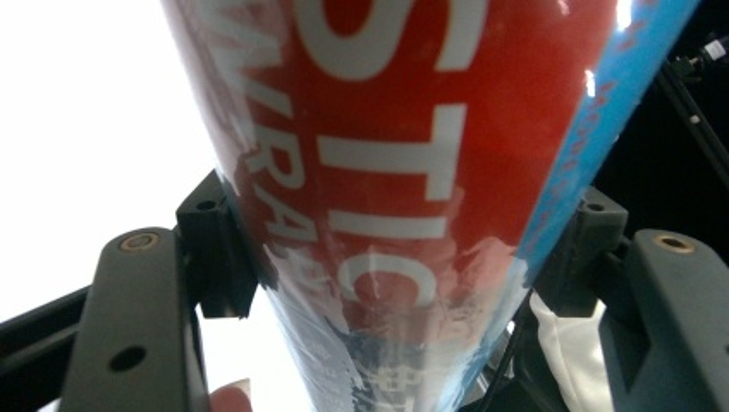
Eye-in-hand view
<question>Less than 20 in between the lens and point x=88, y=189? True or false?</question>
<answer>True.</answer>
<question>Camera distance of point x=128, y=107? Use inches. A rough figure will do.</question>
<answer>Somewhere near 12 in.</answer>
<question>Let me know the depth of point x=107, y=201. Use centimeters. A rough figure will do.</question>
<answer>Estimated at 25 cm.</answer>
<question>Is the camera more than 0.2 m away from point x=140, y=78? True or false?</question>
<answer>True.</answer>
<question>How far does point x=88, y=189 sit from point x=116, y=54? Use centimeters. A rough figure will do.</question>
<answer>Approximately 13 cm.</answer>
